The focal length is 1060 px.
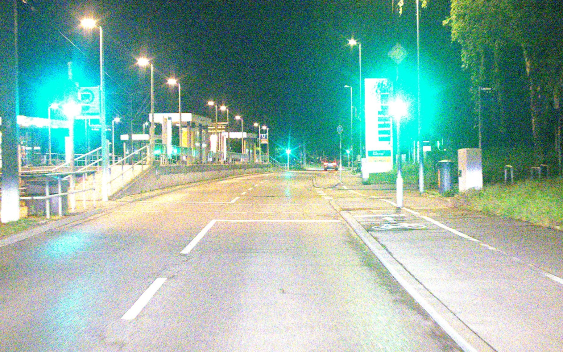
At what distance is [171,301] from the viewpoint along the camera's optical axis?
10.3 m

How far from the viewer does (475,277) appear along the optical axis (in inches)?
467

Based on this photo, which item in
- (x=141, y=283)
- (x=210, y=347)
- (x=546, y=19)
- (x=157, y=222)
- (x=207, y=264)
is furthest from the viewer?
(x=546, y=19)

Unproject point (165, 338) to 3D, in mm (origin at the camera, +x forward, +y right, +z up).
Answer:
(8317, -916, -1270)

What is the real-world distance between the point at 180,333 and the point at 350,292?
3059 millimetres

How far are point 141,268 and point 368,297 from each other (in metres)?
3.52

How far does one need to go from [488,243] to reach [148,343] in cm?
839

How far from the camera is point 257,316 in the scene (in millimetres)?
9442

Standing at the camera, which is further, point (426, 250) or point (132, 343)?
point (426, 250)

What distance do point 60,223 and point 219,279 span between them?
876 cm

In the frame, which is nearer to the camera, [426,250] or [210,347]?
[210,347]

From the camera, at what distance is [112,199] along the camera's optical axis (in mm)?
29244

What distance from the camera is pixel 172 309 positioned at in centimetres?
975

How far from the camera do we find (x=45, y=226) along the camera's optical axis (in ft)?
61.5

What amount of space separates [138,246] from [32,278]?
4.07m

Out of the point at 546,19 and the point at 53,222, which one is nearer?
the point at 53,222

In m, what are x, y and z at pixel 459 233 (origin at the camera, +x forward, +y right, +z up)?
(17.43, 2.94, -0.94)

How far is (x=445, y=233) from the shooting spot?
58.2 feet

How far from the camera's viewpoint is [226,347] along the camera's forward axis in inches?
316

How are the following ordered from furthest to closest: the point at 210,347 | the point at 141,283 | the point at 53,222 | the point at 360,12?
the point at 360,12, the point at 53,222, the point at 141,283, the point at 210,347

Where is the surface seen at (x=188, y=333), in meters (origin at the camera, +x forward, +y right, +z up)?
(8.57, -0.76, -1.27)

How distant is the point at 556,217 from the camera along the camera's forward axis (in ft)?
58.9

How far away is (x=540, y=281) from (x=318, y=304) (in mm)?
2650
